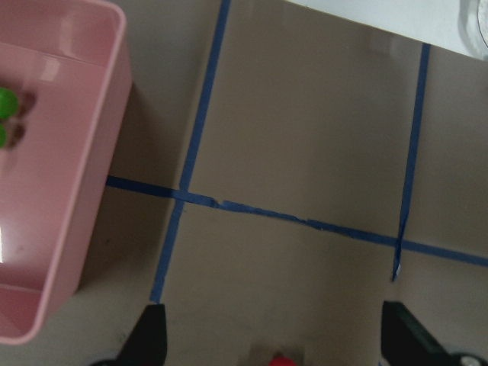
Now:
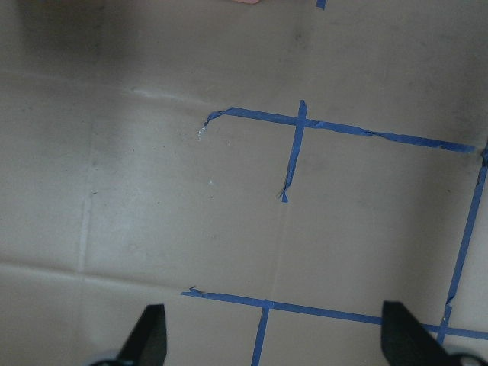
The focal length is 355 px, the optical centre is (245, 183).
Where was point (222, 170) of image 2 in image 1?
out of view
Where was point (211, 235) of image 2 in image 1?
out of view
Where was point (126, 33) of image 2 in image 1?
out of view
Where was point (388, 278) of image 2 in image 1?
out of view
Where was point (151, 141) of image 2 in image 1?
out of view
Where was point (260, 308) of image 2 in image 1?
out of view
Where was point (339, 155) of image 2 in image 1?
out of view
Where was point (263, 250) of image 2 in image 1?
out of view
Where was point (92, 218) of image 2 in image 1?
out of view
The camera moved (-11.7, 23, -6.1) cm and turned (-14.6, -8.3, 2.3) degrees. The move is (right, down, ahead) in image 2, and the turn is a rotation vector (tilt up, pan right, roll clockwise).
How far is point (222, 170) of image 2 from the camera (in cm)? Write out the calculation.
In image 1: out of view, so can't triangulate
Depth by eye ≈ 44.4 cm
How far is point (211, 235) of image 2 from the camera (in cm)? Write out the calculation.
In image 1: out of view, so can't triangulate
Depth by eye ≈ 45.6 cm
